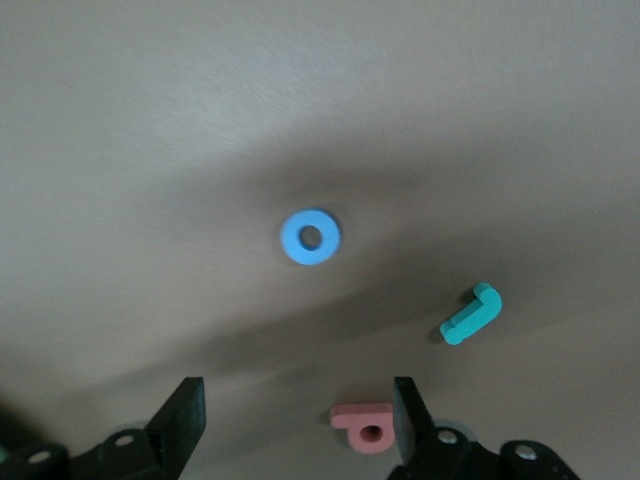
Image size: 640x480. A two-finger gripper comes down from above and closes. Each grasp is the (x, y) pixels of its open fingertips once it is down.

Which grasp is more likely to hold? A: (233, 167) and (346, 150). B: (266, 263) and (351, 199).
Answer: B

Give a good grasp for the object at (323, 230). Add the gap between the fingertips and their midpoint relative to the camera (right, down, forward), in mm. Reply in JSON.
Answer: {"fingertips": [[258, 234], [360, 236]], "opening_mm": 47, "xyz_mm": [-6, -4, 177]}

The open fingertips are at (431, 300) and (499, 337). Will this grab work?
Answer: Yes

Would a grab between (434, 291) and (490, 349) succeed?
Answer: Yes

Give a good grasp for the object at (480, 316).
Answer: [[420, 365], [522, 260]]

